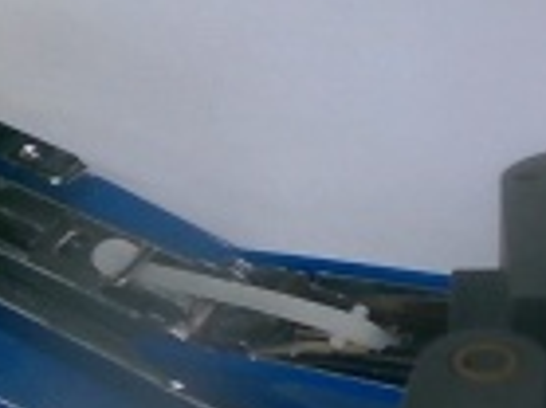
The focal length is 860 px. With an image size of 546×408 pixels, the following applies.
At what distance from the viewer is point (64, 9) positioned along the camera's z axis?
28.6 centimetres

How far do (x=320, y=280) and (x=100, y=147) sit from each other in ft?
0.320

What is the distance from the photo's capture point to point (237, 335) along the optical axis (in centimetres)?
15.4

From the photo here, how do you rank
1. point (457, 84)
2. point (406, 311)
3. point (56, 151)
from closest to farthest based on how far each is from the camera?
point (406, 311)
point (56, 151)
point (457, 84)

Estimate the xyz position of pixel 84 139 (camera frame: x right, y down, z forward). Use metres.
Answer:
(-0.046, -0.017, 0.238)

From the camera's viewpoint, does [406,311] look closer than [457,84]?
Yes

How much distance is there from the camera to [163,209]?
199 millimetres

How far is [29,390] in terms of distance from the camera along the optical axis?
6.70 inches

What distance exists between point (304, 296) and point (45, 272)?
0.048 m

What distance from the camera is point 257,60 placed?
10.08 inches

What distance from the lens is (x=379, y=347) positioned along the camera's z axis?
0.463ft

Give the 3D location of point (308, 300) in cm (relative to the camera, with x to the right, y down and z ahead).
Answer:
(0.7, 1.6, 15.0)

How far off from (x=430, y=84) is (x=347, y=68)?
0.99 inches

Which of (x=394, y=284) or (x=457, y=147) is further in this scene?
(x=457, y=147)

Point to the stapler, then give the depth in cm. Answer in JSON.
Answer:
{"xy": [60, 335], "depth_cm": 16.7}

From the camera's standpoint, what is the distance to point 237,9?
27.7 cm

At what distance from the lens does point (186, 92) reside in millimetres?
249
